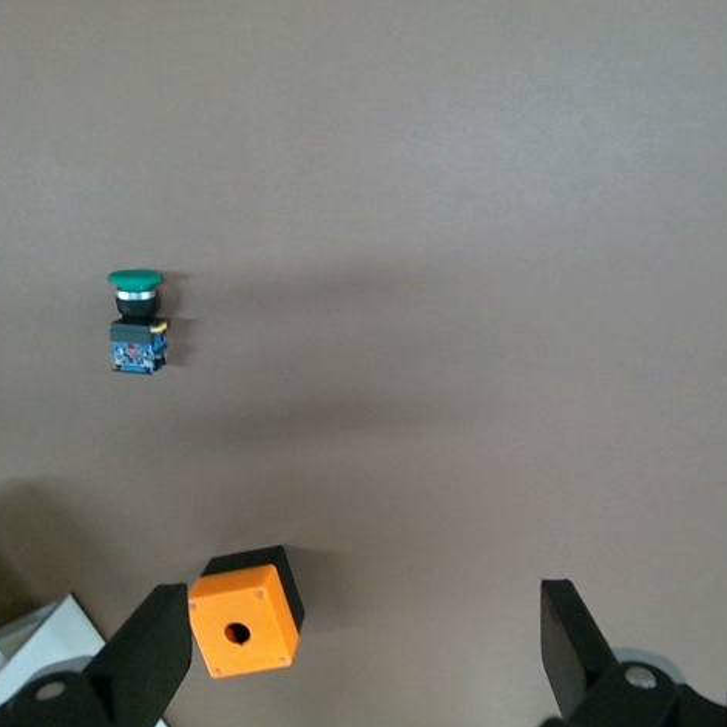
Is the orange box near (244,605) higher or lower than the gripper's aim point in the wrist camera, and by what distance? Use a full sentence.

To bring the jaws onto the orange box vertically in the wrist view, the gripper should travel 165mm down.

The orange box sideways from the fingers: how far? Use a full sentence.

Measured left/right from the fingertips, the orange box sits 116mm to the left.

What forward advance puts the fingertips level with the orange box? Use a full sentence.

The fingertips would come level with the orange box after a forward move of 302mm.

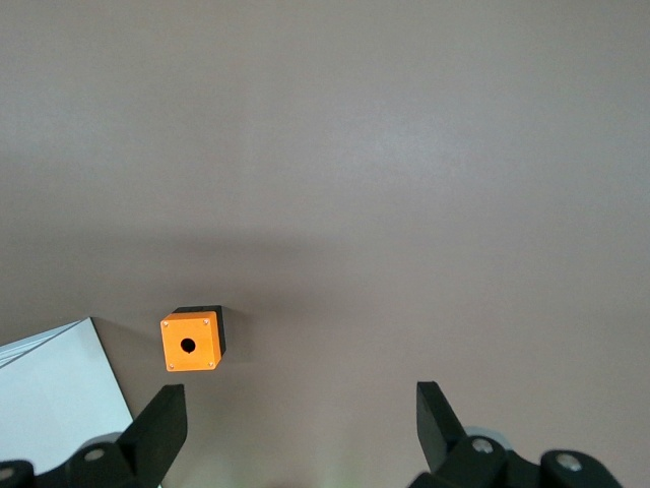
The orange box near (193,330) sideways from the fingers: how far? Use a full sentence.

Measured left/right from the fingertips, the orange box sits 177mm to the left.

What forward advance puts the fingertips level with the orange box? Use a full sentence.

The fingertips would come level with the orange box after a forward move of 388mm.

